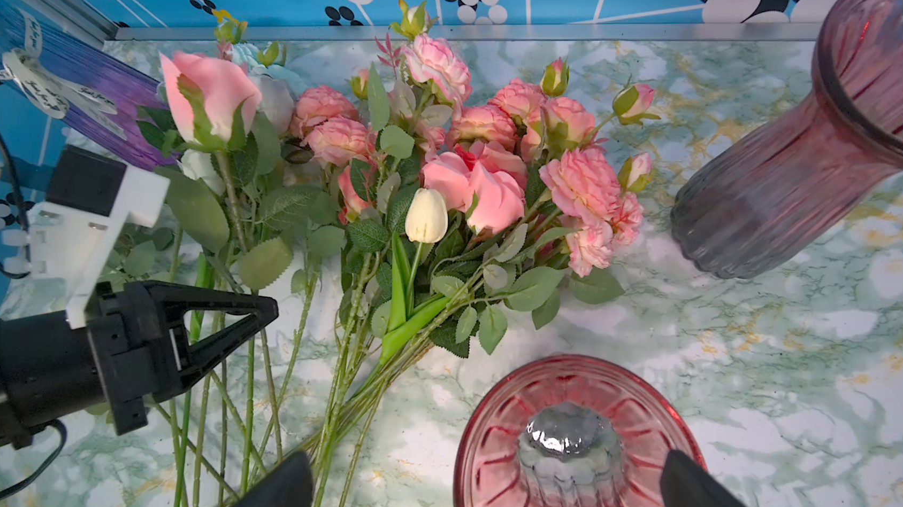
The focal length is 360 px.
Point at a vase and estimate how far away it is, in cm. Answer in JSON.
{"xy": [765, 221], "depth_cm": 25.8}
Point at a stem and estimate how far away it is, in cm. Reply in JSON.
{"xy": [223, 157], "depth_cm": 27.9}
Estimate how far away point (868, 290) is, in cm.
33.1
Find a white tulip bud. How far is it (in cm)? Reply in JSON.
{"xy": [426, 215], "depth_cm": 30.0}
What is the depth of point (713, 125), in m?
0.39
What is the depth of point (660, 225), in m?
0.37
